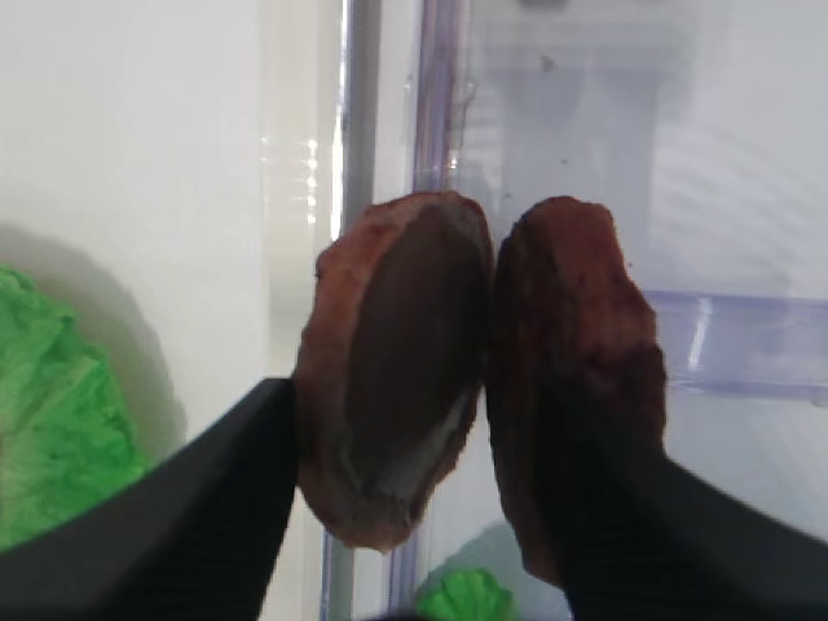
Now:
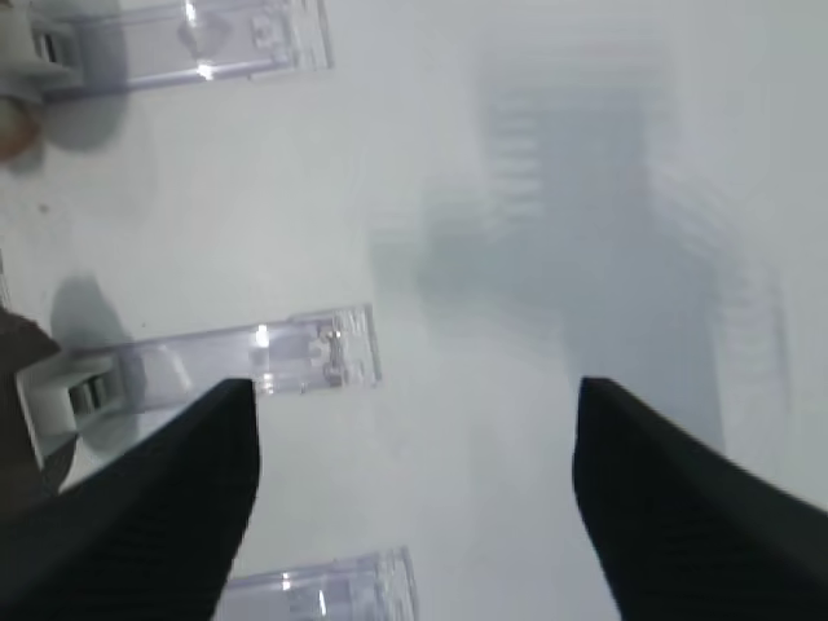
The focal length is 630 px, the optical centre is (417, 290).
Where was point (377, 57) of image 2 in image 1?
out of view
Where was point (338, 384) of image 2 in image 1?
out of view
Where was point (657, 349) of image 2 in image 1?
out of view
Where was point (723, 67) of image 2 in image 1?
out of view
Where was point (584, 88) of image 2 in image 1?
out of view
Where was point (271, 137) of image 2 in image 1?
out of view
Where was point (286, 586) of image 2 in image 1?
out of view
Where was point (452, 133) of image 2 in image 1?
out of view
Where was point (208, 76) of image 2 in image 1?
out of view
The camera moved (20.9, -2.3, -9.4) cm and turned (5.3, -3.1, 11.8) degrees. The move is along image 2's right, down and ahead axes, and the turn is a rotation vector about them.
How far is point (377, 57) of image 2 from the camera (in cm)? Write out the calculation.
Same point in image 1: out of view, so can't triangulate
Estimated depth ≈ 27.4 cm
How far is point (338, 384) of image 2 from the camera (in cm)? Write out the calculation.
Same point in image 1: out of view, so can't triangulate
Estimated depth ≈ 29.9 cm
